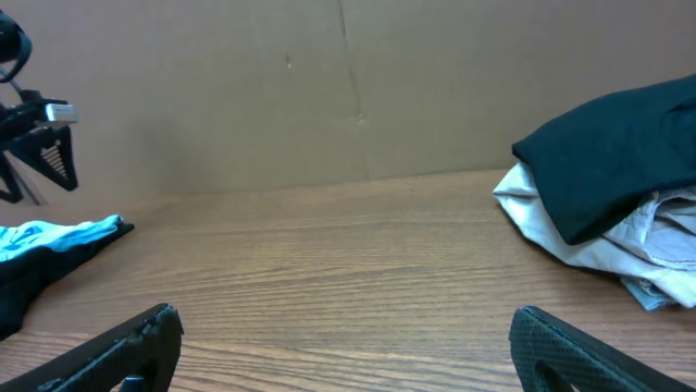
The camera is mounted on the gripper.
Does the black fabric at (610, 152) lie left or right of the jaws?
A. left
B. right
B.
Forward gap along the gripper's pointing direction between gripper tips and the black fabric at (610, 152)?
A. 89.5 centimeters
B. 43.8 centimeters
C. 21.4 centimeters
C.
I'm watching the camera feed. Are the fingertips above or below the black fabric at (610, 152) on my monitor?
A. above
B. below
B.
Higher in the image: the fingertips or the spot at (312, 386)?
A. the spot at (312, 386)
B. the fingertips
B.
